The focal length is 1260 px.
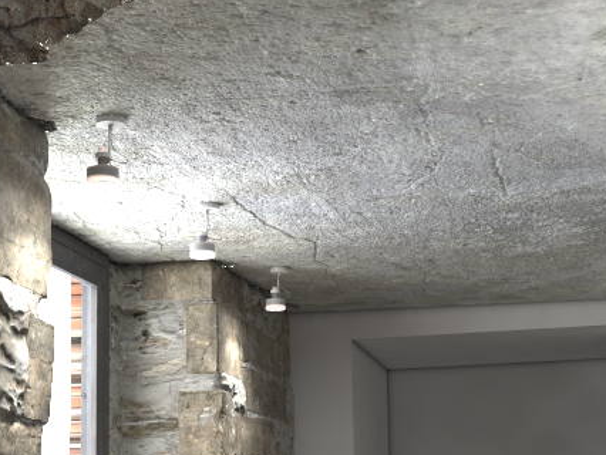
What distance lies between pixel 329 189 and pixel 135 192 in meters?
0.56

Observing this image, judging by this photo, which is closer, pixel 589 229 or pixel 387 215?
pixel 387 215

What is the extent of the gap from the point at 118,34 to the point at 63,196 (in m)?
1.30

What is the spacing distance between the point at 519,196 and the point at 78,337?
61.0 inches

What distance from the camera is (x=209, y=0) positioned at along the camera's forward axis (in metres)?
2.31

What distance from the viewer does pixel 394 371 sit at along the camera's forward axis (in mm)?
7137

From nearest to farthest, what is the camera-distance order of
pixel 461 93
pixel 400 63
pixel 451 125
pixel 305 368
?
1. pixel 400 63
2. pixel 461 93
3. pixel 451 125
4. pixel 305 368

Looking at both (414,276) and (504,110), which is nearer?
(504,110)

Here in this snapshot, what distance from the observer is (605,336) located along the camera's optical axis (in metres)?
6.02

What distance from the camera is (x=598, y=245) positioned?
451 centimetres

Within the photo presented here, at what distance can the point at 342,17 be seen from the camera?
240cm

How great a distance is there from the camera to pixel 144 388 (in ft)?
14.9

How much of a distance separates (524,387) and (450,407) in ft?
1.39

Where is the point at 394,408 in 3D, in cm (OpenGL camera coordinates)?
(52, -103, -709)

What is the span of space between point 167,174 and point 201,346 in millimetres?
1217

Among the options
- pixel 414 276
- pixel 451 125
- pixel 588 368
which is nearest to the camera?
pixel 451 125

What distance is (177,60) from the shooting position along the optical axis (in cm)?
260

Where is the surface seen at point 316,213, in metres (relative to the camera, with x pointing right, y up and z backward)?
(0.04, 0.04, -3.95)

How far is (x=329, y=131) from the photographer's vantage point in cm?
310

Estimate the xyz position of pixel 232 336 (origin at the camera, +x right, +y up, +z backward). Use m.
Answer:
(-0.27, -0.41, -4.74)

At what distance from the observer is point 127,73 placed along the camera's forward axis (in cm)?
267

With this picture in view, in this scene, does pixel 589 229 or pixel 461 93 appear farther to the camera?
pixel 589 229

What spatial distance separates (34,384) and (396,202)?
1406 mm
